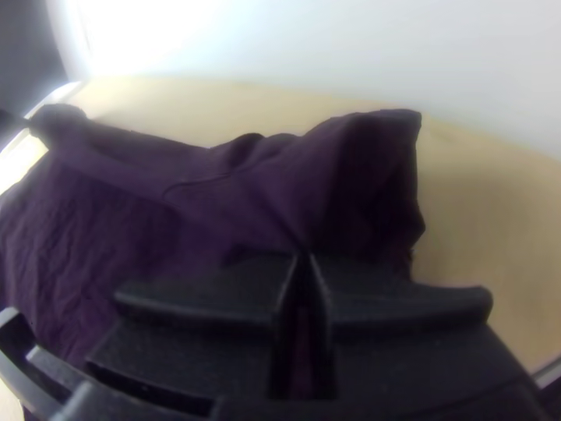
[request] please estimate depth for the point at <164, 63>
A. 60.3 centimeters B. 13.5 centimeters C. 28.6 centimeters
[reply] A.
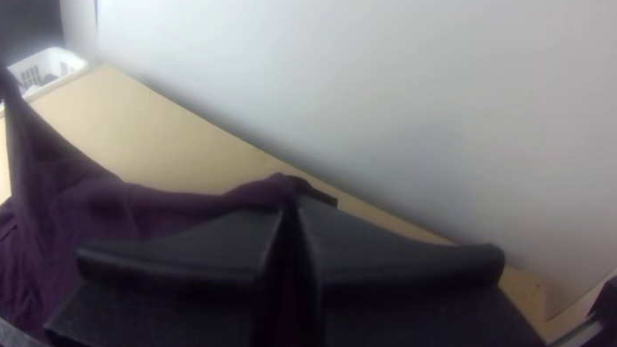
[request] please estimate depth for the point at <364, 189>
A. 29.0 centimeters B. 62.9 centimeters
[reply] B.
